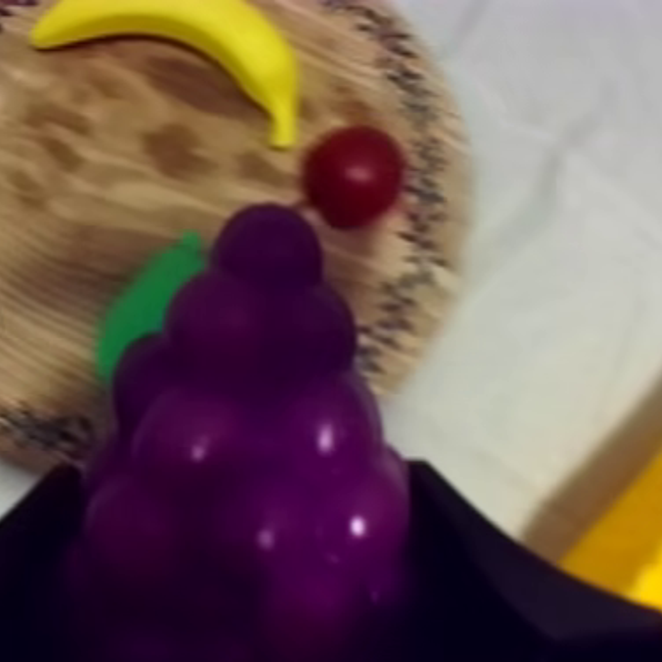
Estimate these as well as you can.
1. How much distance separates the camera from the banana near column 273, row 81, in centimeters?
30.4 cm.
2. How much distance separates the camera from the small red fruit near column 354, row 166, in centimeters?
28.7 cm.
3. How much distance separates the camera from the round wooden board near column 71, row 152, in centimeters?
31.7 cm.
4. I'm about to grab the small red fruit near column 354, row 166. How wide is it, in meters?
0.046 m.
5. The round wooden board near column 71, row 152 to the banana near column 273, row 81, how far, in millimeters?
103 mm.
